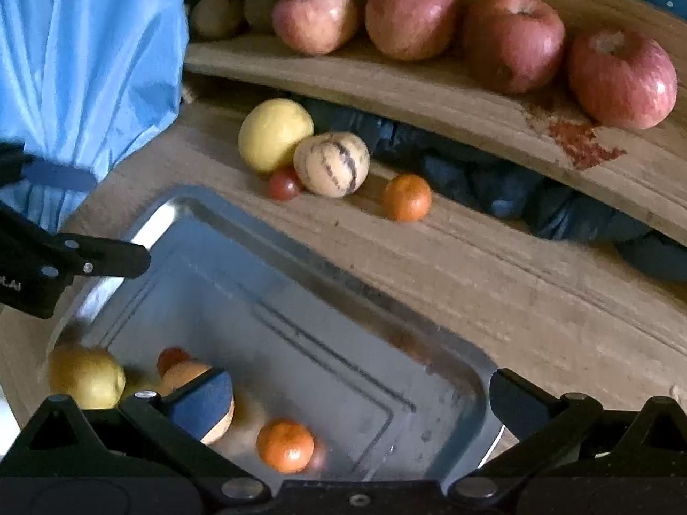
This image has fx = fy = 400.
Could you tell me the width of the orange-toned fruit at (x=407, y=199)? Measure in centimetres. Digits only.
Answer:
3.1
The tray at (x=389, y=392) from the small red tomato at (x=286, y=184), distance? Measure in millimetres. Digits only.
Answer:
163
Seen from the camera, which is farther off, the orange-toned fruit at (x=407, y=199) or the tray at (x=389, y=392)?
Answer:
orange-toned fruit
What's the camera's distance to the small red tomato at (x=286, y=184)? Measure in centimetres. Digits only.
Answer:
28.1
